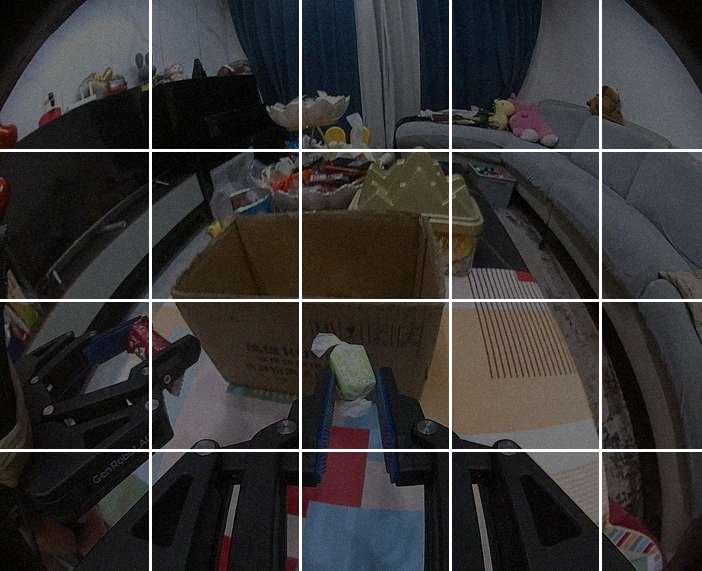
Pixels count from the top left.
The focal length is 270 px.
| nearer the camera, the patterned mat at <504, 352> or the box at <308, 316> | box |
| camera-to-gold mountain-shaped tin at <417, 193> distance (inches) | 14 |
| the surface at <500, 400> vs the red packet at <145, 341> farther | surface at <500, 400> |
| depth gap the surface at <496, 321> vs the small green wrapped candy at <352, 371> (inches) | 9 |
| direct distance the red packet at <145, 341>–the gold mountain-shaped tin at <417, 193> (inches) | 14 |
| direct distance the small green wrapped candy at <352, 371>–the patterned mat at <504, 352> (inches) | 11 |
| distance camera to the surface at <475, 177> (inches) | 56 |
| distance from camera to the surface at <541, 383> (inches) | 11 |
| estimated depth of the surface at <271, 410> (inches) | 11 |
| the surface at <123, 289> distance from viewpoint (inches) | 37 |
